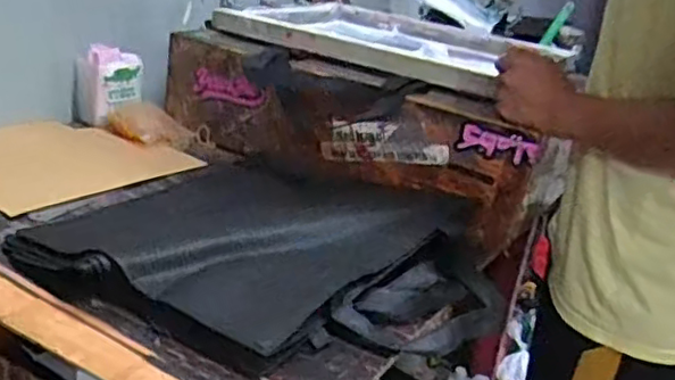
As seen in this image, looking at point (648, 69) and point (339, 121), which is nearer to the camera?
point (648, 69)

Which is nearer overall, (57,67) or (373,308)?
(373,308)

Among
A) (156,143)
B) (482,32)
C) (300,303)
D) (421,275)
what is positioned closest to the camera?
(300,303)

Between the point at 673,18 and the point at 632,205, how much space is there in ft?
0.694

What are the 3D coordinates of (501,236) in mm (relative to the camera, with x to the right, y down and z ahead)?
(214, 61, 946)

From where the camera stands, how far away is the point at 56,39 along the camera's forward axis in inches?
43.58

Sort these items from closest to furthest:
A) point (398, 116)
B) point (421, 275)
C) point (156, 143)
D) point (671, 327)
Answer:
point (421, 275), point (671, 327), point (398, 116), point (156, 143)

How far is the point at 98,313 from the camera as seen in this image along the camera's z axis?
0.641 metres

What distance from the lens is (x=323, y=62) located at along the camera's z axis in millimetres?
1117

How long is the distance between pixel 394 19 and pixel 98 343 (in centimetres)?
113.8

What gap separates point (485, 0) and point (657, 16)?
0.576m

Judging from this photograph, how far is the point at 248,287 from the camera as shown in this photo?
657 mm

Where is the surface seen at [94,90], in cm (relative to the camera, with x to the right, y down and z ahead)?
(-40.2, -16.5, 114.5)

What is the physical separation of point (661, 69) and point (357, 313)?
0.415m

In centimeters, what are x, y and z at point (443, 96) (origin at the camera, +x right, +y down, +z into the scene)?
(14.8, -13.2, 101.3)

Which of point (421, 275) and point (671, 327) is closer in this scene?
point (421, 275)

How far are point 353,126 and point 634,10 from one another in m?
0.380

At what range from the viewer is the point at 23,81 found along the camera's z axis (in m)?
1.081

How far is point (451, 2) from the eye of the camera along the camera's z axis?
1.289 meters

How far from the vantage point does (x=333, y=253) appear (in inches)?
28.54

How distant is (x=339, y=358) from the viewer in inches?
24.18

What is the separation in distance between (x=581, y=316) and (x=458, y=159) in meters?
0.252

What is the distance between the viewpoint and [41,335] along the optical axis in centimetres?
59.1
